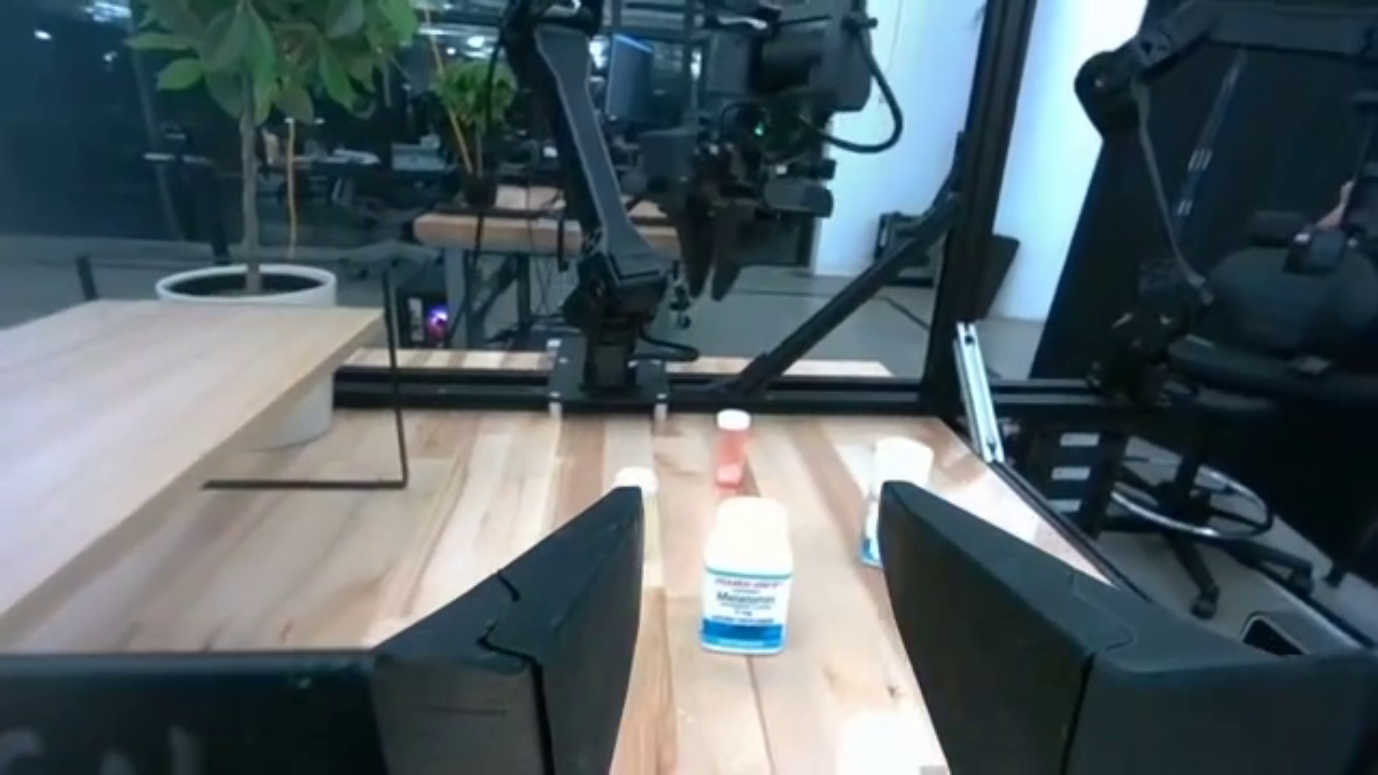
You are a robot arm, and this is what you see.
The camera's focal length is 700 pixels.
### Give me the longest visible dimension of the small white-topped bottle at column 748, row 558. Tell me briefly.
Looks like 9.0 cm.

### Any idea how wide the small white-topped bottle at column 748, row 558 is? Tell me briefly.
Best guess: 4.8 cm.

